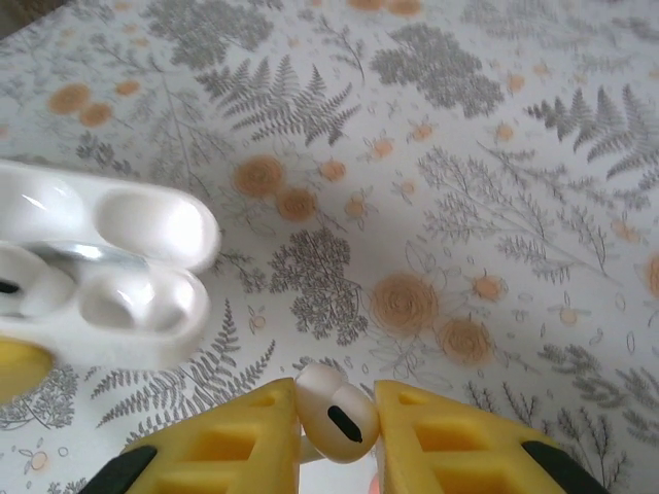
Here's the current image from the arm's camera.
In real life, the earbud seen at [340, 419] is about 2.1 centimeters long.
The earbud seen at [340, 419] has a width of 1.4 centimeters.
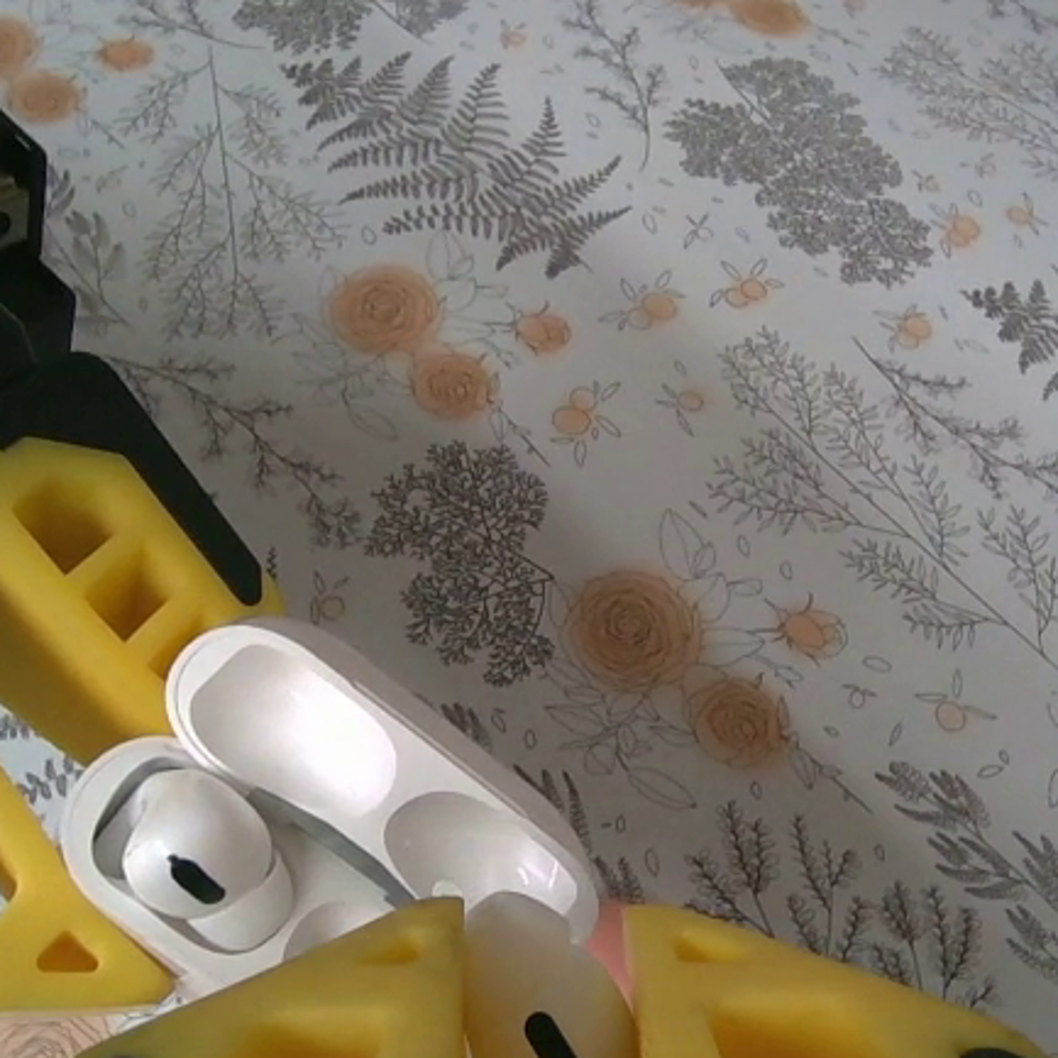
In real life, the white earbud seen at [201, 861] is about 2.4 centimeters long.
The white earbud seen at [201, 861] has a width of 1.5 centimeters.
